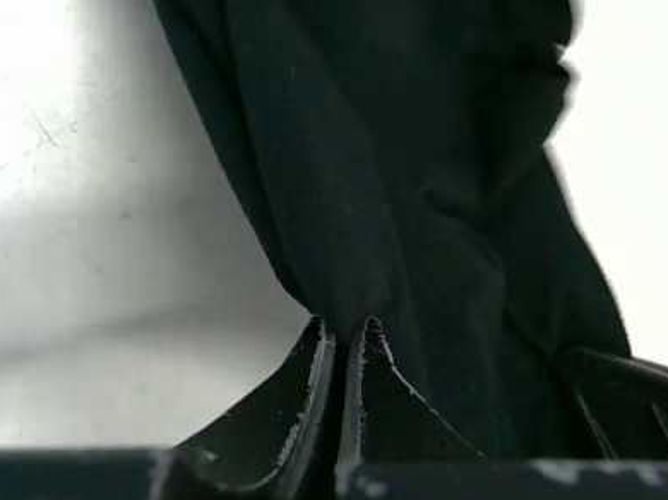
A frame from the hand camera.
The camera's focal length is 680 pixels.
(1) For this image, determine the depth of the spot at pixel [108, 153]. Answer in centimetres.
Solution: 23.2cm
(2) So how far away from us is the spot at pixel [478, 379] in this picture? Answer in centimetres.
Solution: 24.3cm
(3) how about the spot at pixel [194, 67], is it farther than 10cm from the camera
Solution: yes
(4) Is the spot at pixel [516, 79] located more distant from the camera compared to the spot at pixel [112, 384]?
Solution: yes
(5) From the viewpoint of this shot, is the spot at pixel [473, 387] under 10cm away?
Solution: no
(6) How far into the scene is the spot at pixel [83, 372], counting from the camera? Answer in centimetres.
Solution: 23.1cm
